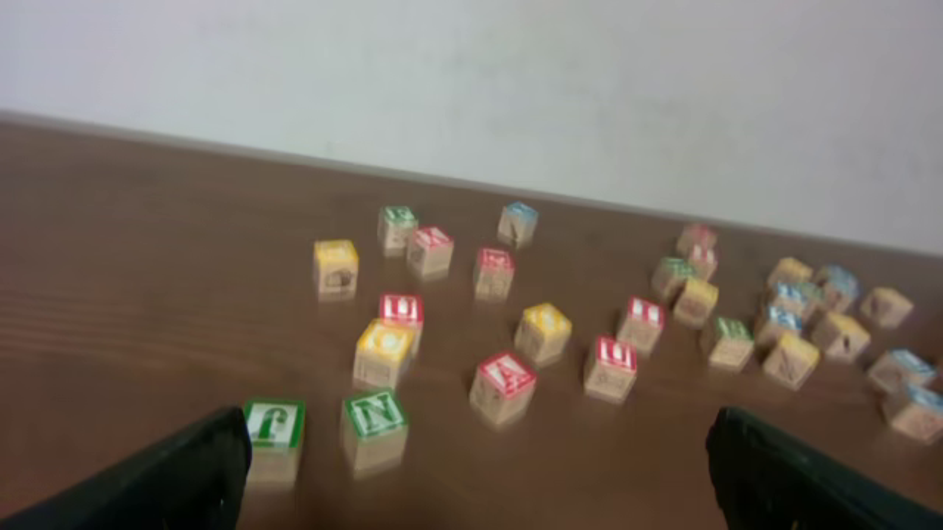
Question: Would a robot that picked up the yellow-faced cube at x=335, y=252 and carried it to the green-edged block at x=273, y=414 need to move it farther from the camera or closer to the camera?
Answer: closer

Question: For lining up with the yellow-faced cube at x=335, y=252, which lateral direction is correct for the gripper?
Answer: left

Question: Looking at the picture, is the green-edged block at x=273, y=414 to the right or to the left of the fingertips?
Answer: left

